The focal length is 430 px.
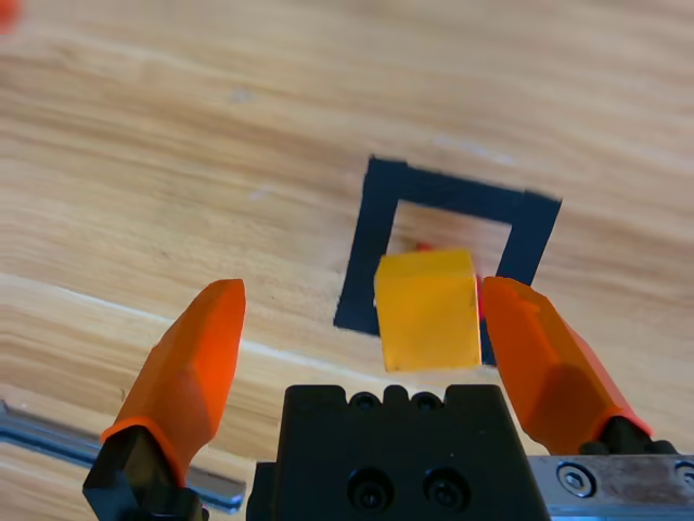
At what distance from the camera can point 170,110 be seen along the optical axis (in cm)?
23.9

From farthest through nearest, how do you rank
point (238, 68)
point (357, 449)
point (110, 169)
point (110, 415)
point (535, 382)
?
point (110, 415)
point (110, 169)
point (238, 68)
point (535, 382)
point (357, 449)

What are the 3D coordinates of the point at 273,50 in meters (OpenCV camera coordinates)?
(-0.038, -0.115, 0.221)

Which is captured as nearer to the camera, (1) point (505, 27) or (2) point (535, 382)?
(2) point (535, 382)

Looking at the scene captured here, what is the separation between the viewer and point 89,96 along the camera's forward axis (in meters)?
0.245

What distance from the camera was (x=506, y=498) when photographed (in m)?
0.062

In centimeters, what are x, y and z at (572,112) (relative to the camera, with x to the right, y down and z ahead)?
(11.1, -7.7, 20.7)

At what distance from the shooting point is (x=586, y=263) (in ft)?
0.741

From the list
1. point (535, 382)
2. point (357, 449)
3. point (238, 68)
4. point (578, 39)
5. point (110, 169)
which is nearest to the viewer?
point (357, 449)

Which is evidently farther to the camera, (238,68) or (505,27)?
(238,68)

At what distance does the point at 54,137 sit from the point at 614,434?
1.014 ft

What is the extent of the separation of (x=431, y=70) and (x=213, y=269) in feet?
0.551

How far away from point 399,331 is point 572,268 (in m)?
0.120

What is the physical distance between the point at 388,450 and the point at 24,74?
30.1 centimetres

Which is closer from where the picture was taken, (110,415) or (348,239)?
(348,239)

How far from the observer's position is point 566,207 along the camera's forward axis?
0.220 m

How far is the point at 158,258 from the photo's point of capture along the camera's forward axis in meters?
0.267

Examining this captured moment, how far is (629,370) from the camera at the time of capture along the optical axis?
23.9 centimetres

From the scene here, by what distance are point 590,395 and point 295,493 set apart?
69 mm

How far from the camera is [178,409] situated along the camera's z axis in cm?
9.3

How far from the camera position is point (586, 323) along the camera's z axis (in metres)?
0.235

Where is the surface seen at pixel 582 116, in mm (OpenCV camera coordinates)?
(116, -75, 207)

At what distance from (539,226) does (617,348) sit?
0.277ft
